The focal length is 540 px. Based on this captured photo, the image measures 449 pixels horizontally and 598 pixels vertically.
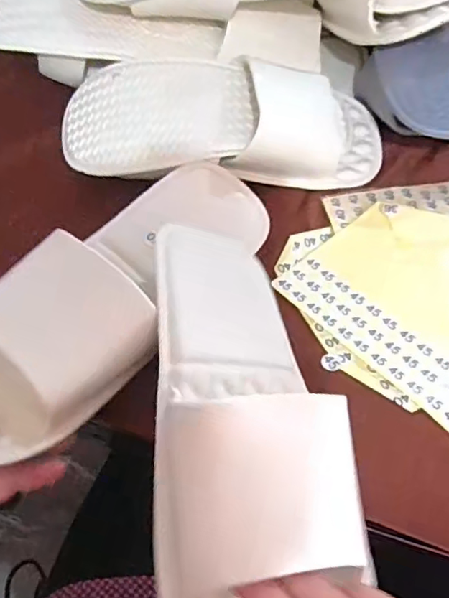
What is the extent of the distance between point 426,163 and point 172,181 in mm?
208

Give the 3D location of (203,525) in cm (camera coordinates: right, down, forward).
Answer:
(-1.0, 10.5, 23.5)

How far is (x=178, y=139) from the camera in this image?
1.401 feet

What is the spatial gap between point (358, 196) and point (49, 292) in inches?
9.95

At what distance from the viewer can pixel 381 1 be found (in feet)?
1.55

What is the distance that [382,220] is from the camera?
0.42 meters

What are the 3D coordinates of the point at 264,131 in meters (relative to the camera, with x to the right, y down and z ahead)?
(0.025, -0.114, 0.406)

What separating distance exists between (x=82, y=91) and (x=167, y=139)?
9.7 centimetres

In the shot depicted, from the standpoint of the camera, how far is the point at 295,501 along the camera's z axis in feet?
0.80

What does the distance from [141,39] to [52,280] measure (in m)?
0.24

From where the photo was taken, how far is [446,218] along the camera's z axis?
42.7cm

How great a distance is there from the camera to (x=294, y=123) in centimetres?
42.3

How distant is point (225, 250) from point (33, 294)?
0.13 m

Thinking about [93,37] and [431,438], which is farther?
[93,37]

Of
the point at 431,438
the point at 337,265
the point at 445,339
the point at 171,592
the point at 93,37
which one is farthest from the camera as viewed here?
the point at 93,37

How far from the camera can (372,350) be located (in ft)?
1.18

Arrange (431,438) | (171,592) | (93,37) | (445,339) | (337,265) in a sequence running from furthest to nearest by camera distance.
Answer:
(93,37) > (337,265) > (445,339) > (431,438) > (171,592)

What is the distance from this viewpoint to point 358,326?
37.1cm

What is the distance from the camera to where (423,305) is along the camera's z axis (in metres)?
0.38

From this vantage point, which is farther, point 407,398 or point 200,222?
point 200,222

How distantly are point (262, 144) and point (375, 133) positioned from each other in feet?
0.40

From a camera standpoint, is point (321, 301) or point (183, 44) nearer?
point (321, 301)

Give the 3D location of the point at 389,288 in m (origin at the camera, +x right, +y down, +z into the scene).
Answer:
(0.112, -0.004, 0.390)
